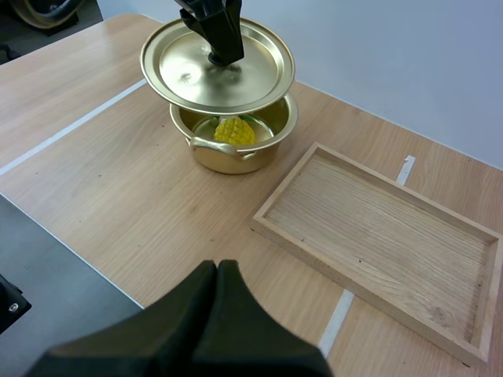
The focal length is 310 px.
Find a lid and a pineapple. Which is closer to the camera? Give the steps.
Lid: at (189, 71), depth ~ 32.6 cm
Pineapple: at (234, 130), depth ~ 39.0 cm
Depths: 32.6 < 39.0
Closer: lid
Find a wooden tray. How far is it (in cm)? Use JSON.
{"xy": [377, 216], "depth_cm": 38.3}
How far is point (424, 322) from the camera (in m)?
0.295
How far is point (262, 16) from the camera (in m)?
0.513
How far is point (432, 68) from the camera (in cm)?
42.2
